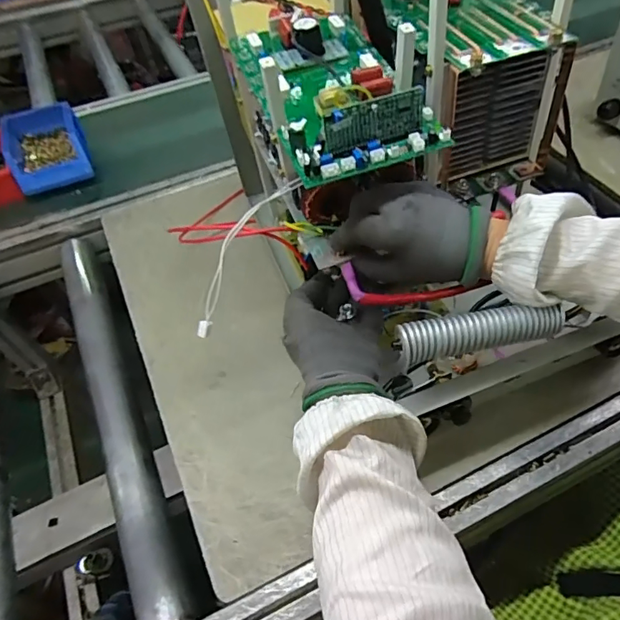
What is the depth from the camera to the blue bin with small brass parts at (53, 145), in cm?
78.1
